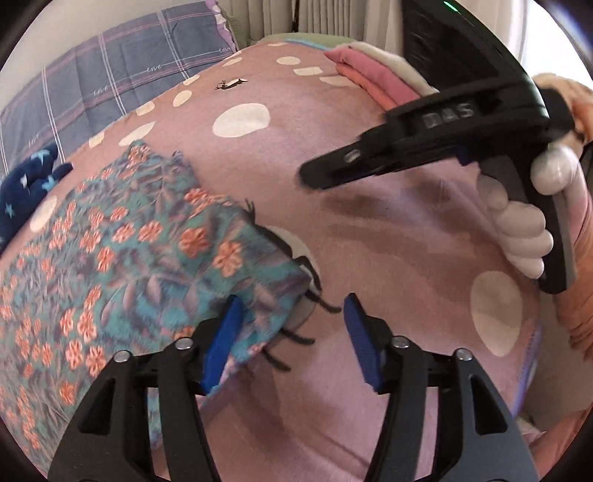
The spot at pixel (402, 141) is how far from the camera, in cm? 9.0 cm
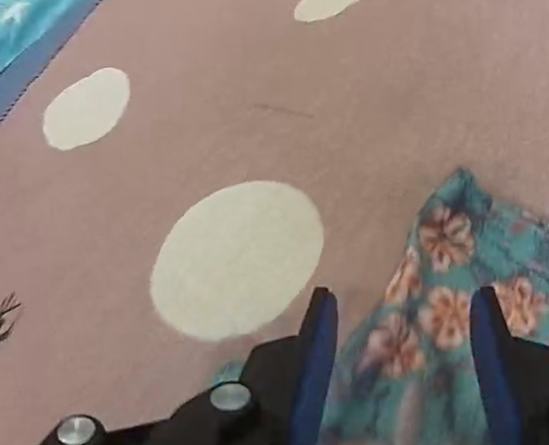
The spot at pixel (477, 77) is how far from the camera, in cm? 19.4 cm
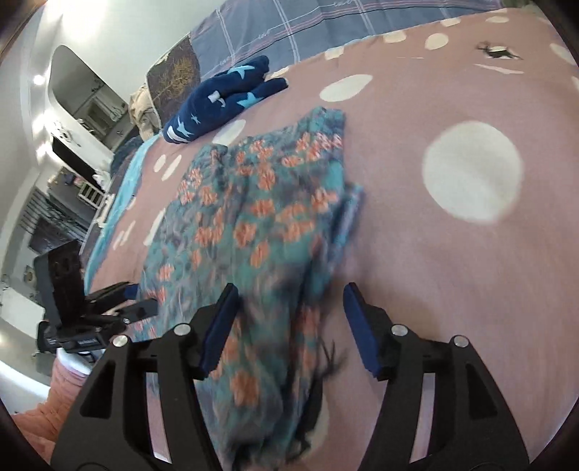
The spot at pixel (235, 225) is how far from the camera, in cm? 16.7 cm
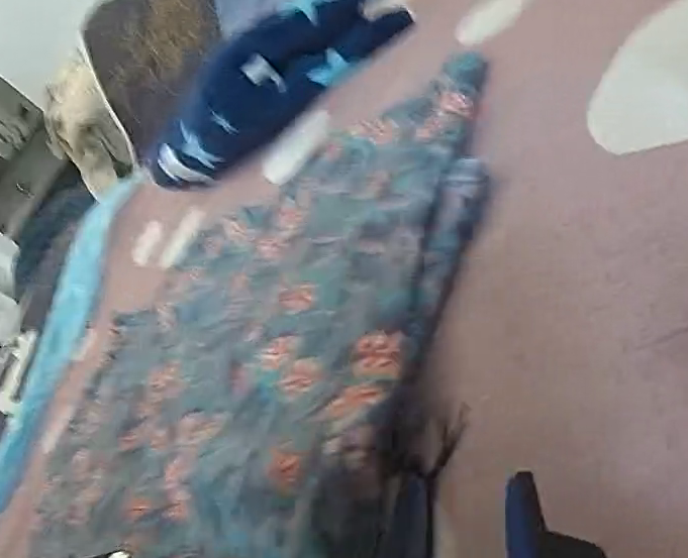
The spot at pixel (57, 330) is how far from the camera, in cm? 100.5 cm
